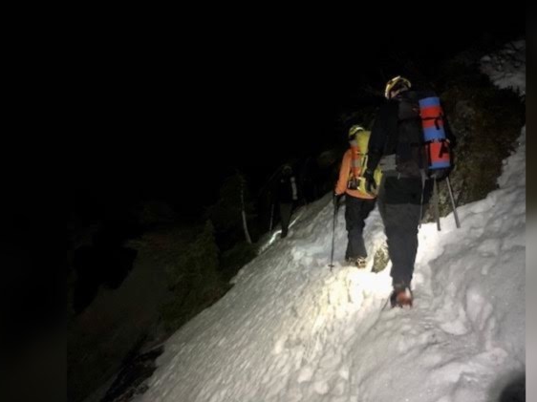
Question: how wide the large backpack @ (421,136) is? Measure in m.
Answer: About 0.40 meters

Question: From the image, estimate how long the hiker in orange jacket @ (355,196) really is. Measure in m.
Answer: About 1.52 meters

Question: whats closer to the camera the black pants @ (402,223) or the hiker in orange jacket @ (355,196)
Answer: The black pants

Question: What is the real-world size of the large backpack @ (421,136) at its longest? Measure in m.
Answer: About 0.70 meters

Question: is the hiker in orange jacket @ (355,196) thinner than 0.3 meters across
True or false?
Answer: False

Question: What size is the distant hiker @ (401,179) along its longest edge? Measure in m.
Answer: About 1.92 meters

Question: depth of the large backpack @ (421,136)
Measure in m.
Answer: About 3.61 meters

